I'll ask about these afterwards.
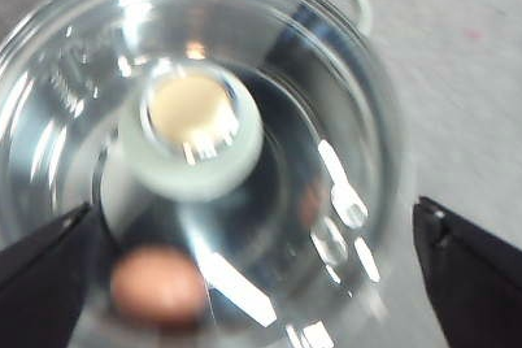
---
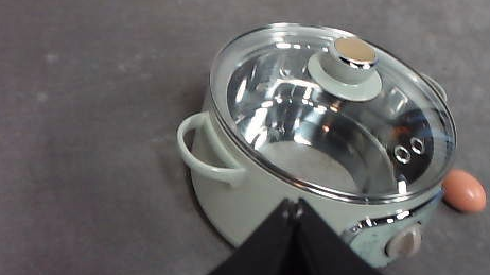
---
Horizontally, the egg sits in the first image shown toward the left.
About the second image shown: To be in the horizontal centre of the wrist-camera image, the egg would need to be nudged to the left.
